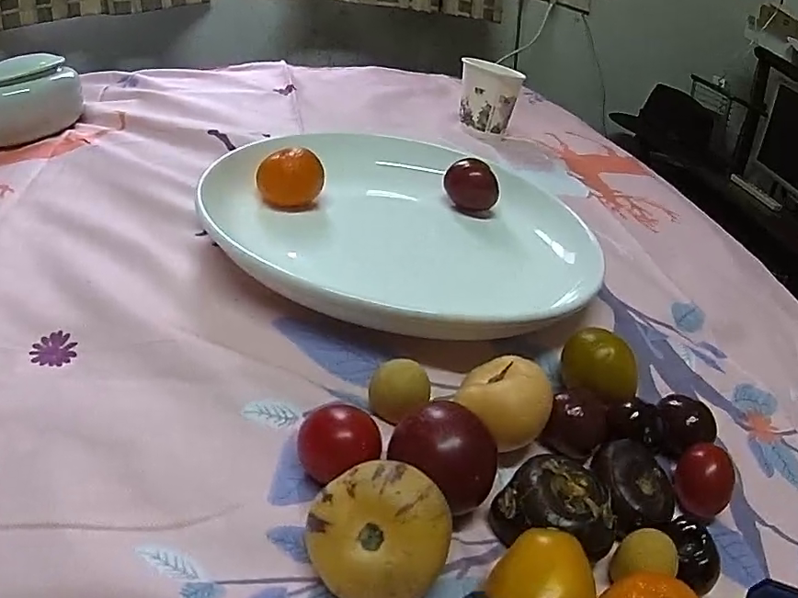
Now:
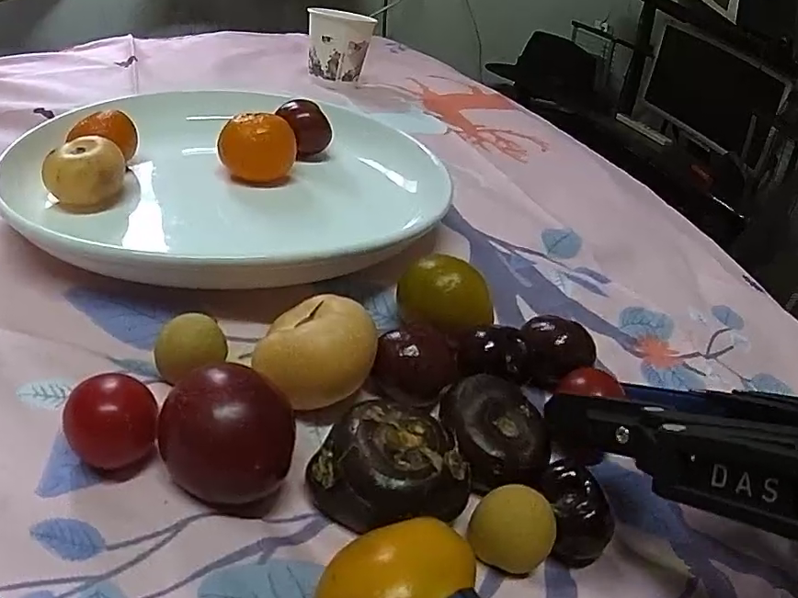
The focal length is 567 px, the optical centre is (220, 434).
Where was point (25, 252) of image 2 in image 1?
[228, 276]
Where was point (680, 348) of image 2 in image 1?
[780, 425]
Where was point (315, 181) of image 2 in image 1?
[486, 240]
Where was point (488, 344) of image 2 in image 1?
[634, 414]
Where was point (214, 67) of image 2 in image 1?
[368, 104]
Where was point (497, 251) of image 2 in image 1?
[636, 322]
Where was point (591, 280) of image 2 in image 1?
[710, 355]
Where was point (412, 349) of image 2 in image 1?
[577, 410]
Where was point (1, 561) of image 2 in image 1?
[240, 559]
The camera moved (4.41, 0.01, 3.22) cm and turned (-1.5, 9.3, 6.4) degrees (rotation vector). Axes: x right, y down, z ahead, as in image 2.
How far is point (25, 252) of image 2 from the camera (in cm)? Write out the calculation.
Same point in image 1: (228, 276)
Lens distortion: too large to triangulate
Estimated depth: about 27.0 cm
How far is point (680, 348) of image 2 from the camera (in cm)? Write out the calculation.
Same point in image 1: (780, 425)
Lens distortion: too large to triangulate
Estimated depth: about 22.4 cm
